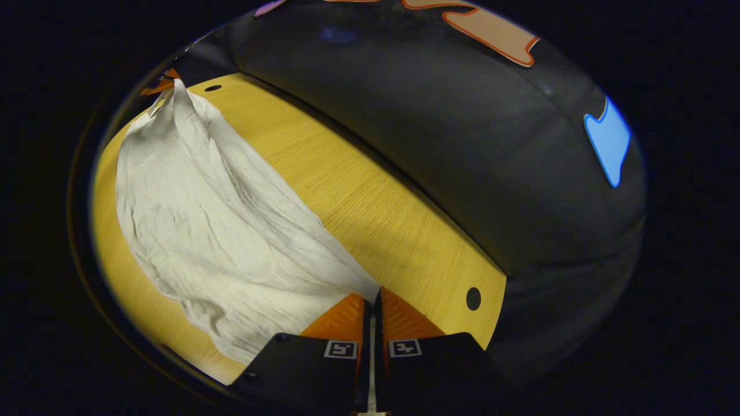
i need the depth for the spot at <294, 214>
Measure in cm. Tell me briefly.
Estimated at 20cm.
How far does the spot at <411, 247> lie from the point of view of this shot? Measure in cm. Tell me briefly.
About 27cm from the camera.
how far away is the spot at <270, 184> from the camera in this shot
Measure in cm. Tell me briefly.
About 21cm from the camera.
